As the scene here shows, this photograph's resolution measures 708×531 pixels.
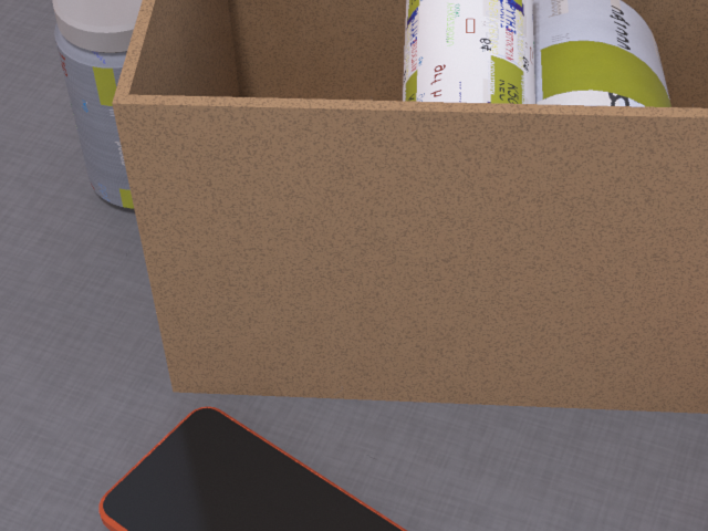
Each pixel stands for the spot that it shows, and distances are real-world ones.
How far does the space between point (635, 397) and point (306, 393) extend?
0.471ft

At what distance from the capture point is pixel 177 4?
0.587m

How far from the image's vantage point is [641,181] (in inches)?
20.18

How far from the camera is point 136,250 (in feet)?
2.262

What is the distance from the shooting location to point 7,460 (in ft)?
1.990

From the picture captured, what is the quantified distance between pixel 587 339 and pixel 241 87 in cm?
26.3

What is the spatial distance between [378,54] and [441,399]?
20.2 centimetres

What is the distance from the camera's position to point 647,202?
52.0cm

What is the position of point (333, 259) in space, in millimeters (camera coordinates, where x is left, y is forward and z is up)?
(8, 556, 2)

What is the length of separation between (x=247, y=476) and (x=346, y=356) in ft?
0.216

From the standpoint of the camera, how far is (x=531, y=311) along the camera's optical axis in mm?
570

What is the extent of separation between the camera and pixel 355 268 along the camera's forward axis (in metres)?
0.559

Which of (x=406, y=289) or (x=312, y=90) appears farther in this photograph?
(x=312, y=90)

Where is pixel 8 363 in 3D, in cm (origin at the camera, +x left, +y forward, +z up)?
(15.9, 64.3, -4.5)

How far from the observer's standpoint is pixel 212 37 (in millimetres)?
670

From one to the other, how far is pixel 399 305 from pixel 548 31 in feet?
0.518

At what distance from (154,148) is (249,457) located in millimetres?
148

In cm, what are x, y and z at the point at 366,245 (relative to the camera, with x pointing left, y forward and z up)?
(-0.5, 54.8, 0.8)

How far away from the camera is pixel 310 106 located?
499mm
